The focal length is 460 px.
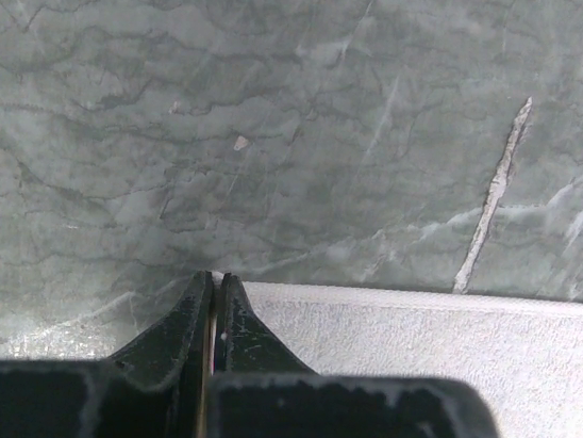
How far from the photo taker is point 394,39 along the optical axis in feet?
0.498

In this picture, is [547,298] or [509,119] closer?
[509,119]

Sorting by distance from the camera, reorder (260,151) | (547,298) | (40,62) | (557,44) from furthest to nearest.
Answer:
(547,298) > (557,44) > (260,151) > (40,62)

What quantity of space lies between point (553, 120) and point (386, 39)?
2.82 inches

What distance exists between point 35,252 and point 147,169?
0.143ft

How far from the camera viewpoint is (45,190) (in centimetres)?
13.2

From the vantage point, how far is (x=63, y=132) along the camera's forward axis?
13.0cm

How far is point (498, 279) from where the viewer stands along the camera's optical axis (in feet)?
0.614

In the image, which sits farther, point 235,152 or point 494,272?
point 494,272

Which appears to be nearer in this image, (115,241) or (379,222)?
(115,241)

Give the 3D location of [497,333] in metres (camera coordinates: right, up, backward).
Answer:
(0.082, -0.046, -0.194)

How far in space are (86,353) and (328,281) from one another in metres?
0.087

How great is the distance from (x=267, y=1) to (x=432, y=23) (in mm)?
55

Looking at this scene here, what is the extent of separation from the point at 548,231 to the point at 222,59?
14.0 cm

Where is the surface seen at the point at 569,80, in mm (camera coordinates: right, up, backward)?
(97, 49, -174)

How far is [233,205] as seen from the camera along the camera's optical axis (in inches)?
5.90

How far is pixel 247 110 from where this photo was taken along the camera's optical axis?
14.4cm

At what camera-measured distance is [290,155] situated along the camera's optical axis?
151mm

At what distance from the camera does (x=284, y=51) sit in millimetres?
143

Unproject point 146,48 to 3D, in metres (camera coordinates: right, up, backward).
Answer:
(-0.043, 0.050, -0.131)

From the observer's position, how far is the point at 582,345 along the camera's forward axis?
0.208 metres

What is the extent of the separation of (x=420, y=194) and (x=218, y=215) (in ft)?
0.236

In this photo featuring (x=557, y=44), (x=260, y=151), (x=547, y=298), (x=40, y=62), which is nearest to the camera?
(x=40, y=62)
